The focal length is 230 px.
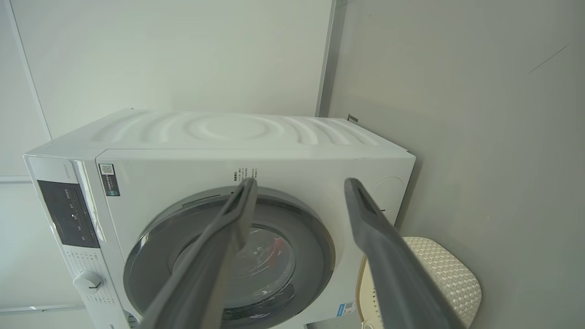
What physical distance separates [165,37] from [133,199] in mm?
651

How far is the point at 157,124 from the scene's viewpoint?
22.52 inches

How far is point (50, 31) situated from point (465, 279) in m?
1.299

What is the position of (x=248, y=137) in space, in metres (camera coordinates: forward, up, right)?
(0.538, 0.061, -0.103)

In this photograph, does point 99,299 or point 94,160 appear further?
point 99,299

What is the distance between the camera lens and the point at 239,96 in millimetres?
932

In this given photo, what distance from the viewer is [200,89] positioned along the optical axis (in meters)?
0.877

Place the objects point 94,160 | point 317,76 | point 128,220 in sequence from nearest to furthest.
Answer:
1. point 94,160
2. point 128,220
3. point 317,76

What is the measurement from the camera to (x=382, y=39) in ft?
2.330

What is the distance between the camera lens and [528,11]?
1.124ft

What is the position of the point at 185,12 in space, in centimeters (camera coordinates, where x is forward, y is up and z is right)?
(76.1, 52.1, -36.8)

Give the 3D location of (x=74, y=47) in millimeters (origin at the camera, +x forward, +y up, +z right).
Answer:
(707, 386, -724)

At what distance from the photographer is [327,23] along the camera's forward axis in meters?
0.919

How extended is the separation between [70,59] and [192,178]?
745mm

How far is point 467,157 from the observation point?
44.9 centimetres

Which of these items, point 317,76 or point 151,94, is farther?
point 317,76

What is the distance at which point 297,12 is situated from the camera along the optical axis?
0.865 m

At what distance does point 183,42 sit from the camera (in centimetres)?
79.5

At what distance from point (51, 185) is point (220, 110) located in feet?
2.081

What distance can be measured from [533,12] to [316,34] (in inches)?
28.23

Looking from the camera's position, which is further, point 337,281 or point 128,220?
point 337,281

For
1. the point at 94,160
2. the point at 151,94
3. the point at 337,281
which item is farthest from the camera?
the point at 151,94

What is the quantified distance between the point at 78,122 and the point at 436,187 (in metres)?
1.174
